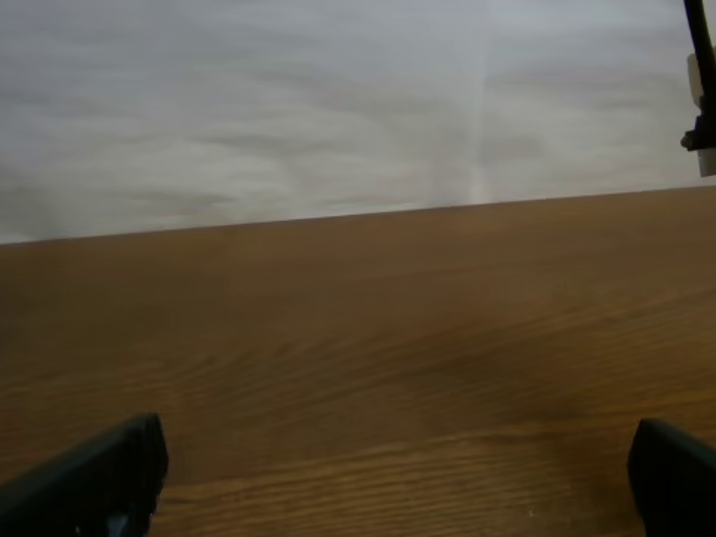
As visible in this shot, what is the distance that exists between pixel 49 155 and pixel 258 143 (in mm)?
229

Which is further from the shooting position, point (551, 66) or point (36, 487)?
point (551, 66)

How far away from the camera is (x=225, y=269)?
1.757 feet

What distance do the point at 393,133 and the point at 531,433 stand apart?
41.4cm

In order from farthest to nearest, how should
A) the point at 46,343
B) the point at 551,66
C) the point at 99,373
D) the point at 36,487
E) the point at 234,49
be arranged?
1. the point at 551,66
2. the point at 234,49
3. the point at 46,343
4. the point at 99,373
5. the point at 36,487

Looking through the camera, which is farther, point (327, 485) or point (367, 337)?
point (367, 337)

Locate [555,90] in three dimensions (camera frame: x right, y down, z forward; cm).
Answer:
(25.8, -23.3, 61.2)

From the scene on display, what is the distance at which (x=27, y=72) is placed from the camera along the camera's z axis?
52.0 cm

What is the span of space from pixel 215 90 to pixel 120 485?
541mm

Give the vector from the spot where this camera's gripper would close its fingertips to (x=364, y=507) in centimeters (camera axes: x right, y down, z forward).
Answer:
(-0.3, 10.2, 18.2)

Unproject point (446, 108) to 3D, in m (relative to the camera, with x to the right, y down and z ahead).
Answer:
(0.113, -0.203, 0.605)

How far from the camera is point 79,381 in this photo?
0.385 m

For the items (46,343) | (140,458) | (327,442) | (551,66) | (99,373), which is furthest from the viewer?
(551,66)

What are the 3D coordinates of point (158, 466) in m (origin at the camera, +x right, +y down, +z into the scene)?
(-0.040, 0.040, 0.100)

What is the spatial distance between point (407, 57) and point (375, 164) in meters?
0.135

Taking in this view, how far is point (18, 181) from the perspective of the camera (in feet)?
1.883

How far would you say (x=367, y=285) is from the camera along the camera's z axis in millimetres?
493

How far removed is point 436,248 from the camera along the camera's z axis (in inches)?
22.19

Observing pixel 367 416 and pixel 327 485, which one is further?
pixel 367 416

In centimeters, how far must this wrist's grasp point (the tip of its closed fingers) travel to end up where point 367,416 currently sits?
25.1

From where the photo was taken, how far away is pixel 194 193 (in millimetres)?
614

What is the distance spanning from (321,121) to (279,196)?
0.360ft

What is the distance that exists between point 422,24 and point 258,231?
1.034 feet

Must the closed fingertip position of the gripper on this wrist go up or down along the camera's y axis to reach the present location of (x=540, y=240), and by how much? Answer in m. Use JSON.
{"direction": "up", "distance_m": 0.069}

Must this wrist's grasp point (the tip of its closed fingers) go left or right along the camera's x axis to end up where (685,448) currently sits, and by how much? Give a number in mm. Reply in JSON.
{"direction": "right", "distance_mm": 48}

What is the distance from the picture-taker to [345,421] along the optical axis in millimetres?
337

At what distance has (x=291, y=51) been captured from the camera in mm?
549
